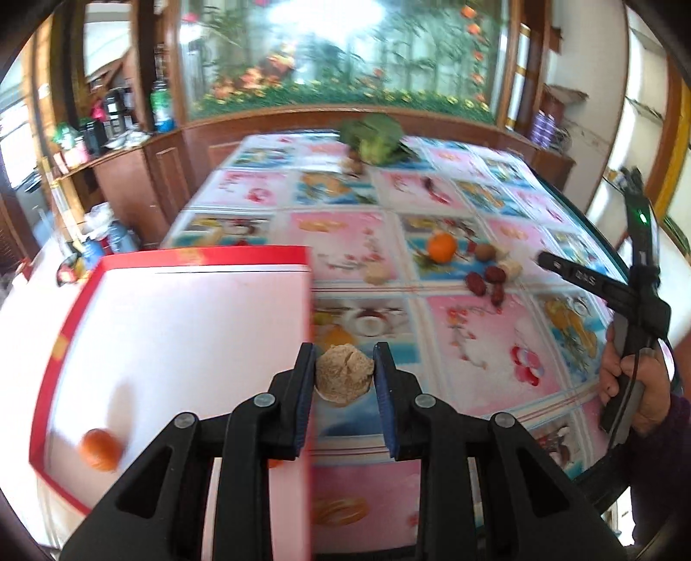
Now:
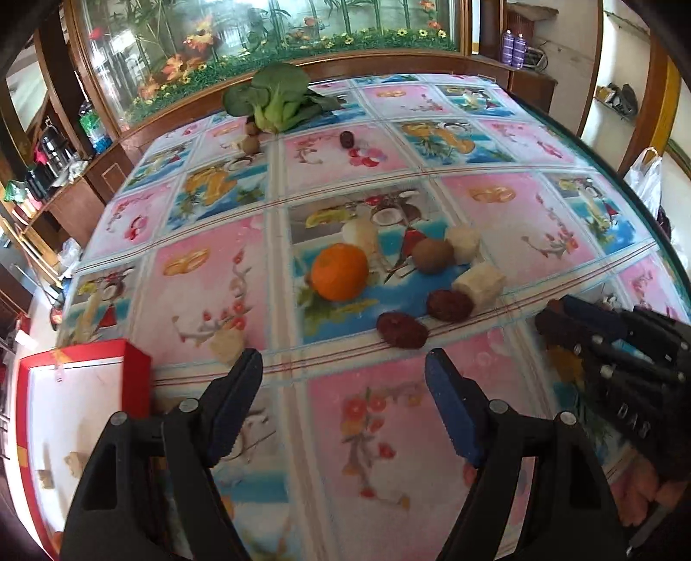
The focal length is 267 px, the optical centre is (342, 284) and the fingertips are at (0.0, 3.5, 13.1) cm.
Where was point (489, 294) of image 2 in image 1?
[514, 272]
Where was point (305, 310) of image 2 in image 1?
[419, 265]
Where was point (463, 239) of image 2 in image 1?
[500, 248]
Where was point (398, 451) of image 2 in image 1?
[478, 337]
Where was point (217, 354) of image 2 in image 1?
[363, 278]
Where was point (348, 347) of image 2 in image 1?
[445, 285]
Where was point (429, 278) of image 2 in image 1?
[482, 264]
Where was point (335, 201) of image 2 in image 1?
[426, 217]
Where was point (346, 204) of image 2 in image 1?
[433, 220]
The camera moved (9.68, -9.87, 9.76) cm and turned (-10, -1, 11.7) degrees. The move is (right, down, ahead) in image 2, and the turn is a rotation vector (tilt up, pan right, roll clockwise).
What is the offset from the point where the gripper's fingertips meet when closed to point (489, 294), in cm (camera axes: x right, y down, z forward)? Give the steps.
In image 1: (514, 272)
Lens distortion: too large to triangulate
Depth by eye ≈ 13.3 cm
Right of the camera ≈ 8.2 cm
Down from the camera ≈ 0.6 cm
From the fingertips = (right, down, depth) − fingertips = (8.2, 0.6, 13.3) − (0.0, 3.5, 13.1) = (8.2, -2.9, 0.2) cm
Between the fingers? no
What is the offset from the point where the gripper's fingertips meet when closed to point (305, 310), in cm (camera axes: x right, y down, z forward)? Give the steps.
In image 1: (419, 265)
Lens distortion: small
Corrected for the turn = (419, 265) rotated by (10, 1, -11.7) degrees = (416, 201)
Parallax in x = 416 − 305 = 111 px
Pixels from centre = 416 − 342 = 74 px
Depth = (focal length × move right − pixels from centre × move ahead) ÷ parallax = (267 × 9.68 − 74 × 9.76) ÷ 111 = (2584.56 − 722.24) ÷ 111 = 1862.32 ÷ 111 = 16.8 cm
Right of the camera = (x − centre x) × depth ÷ focal length = (305 − 342) × 16.8 ÷ 267 = -2.3 cm
Down from the camera = (y − centre y) × depth ÷ focal length = (310 − 284) × 16.8 ÷ 267 = 1.6 cm
From the fingertips = (right, down, depth) − fingertips = (-2.3, 1.6, 16.8) − (0.0, 3.5, 13.1) = (-2.3, -1.9, 3.7) cm
Between the fingers? no
